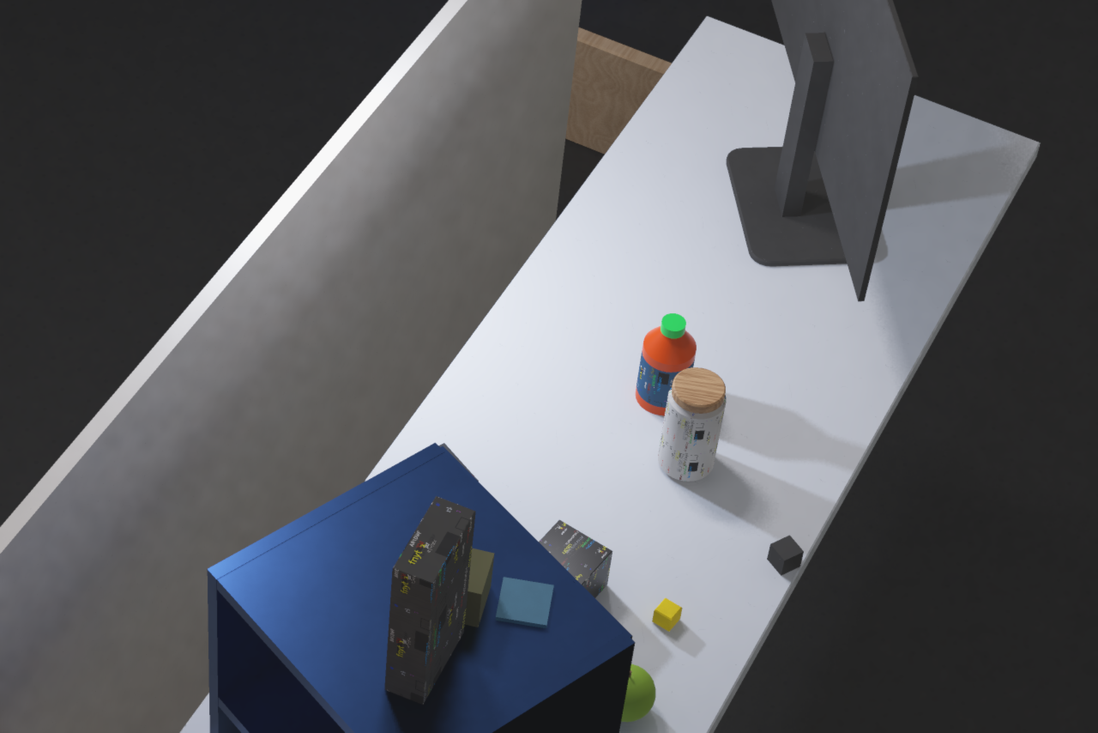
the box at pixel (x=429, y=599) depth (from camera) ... 2.4 meters
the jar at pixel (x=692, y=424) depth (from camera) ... 3.2 meters
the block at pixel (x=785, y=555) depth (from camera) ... 3.1 meters
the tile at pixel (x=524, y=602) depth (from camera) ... 2.6 meters
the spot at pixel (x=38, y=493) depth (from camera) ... 2.9 meters
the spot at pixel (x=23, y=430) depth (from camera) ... 4.4 meters
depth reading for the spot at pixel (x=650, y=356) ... 3.3 meters
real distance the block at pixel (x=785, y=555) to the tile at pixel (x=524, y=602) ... 0.6 meters
